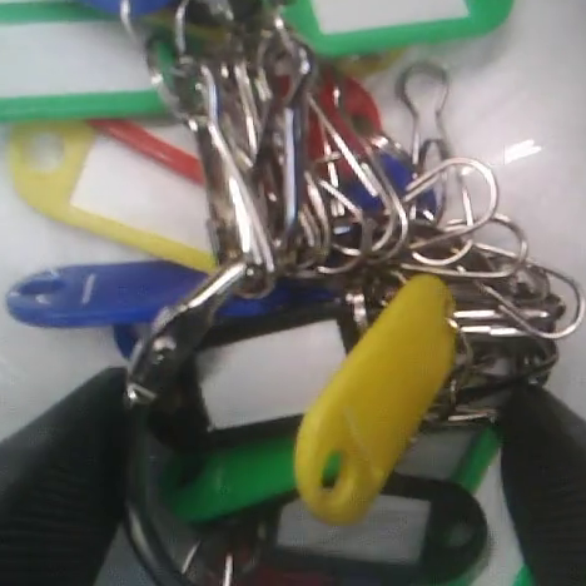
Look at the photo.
Q1. Please report the left/right offset of the key tags at (303,210) from the gripper. (Unit: millimetres) No need to be exact. Number only. Use signs: + is right.
A1. -3

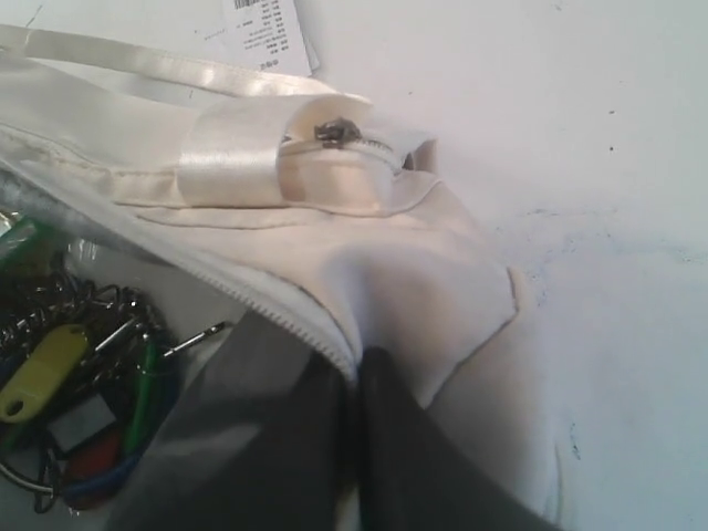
Q2. Please report the left/right offset of the key tags from the gripper. (Unit: millimetres) No need to be exact. Number only. Count right as positive.
A2. -115

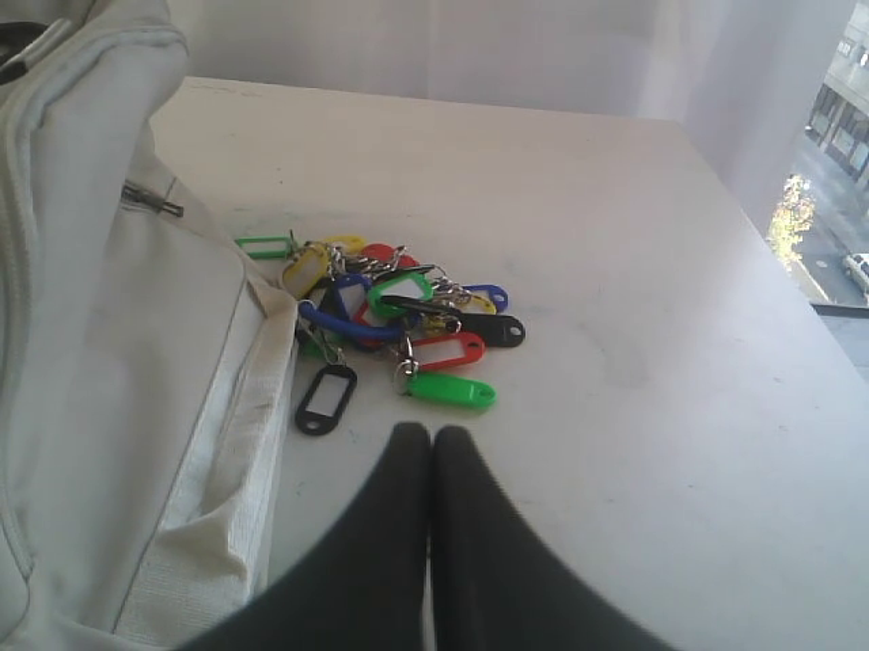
Q3. Please report the left/right offset of the duffel bag at (110,341) from the gripper. (Unit: millimetres) No need to be exact. Number only. Use signs: + is right.
A3. -128

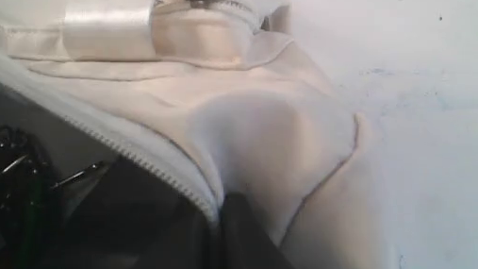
Q4. Please report the left/right offset of the key tags at (28,209) from the gripper. (Unit: millimetres) No need to be exact. Number only. Count right as positive.
A4. -92

